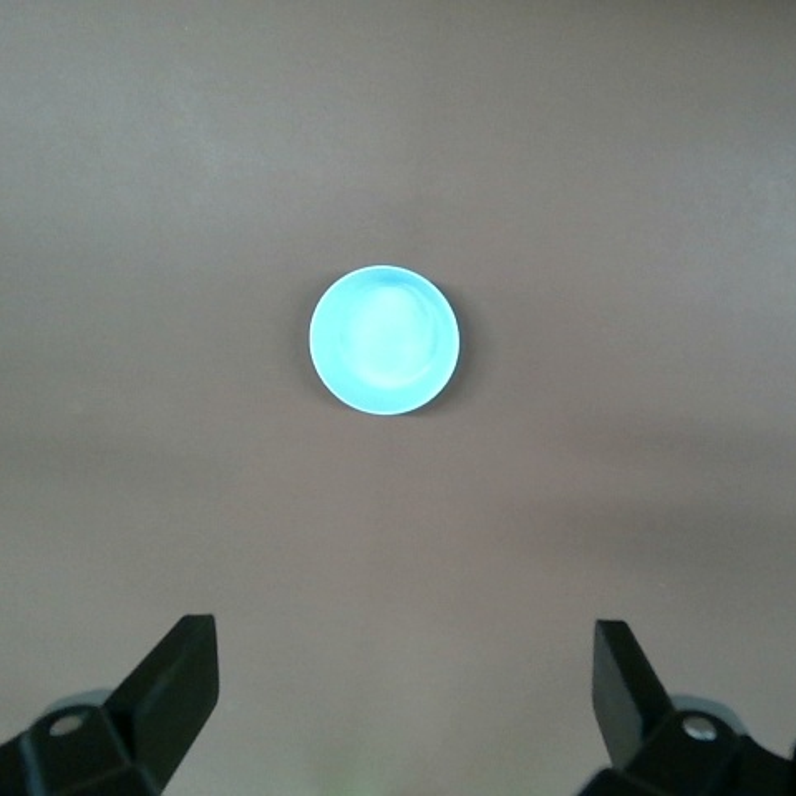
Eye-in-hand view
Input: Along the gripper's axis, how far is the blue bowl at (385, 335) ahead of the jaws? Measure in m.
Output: Approx. 0.40 m.
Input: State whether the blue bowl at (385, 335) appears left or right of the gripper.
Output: The blue bowl at (385, 335)? left.
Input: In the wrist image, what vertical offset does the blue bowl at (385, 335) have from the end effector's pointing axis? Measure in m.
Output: 0.07 m up in the wrist view.
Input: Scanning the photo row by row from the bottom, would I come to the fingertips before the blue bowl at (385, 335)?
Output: Yes.
